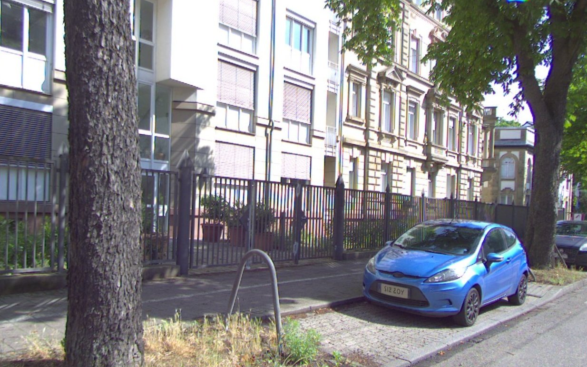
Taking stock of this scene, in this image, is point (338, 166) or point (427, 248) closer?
point (427, 248)

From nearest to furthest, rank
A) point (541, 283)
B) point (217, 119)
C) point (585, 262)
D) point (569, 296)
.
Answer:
point (569, 296) → point (541, 283) → point (585, 262) → point (217, 119)

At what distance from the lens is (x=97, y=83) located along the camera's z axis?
3369 mm

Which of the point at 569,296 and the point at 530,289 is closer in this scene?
the point at 530,289

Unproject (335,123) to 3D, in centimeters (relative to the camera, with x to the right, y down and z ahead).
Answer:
(198, -281, 2364)

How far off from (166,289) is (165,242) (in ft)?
11.5

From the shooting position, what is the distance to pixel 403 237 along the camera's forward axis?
8461 mm

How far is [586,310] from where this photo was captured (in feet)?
28.1

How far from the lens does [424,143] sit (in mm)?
30913

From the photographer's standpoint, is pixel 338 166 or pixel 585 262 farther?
pixel 338 166

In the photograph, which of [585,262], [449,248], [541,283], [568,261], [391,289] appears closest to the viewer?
[391,289]

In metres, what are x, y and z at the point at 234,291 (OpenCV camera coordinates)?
(-0.98, 1.70, 7.63)

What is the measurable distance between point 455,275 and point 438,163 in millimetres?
26318

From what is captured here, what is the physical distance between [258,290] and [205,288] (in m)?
0.89

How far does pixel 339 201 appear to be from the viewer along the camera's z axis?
1323 centimetres

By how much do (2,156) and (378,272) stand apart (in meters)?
5.86

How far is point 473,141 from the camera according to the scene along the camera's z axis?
37.4 m

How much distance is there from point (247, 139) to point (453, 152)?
20.0m

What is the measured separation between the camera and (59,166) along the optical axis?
42.0 ft

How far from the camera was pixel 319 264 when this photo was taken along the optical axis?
11.7m

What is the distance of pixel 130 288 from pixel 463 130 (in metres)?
31.9

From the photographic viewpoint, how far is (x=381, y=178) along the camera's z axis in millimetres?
26434

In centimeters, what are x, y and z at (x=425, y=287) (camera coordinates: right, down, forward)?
(185, 142, 685)
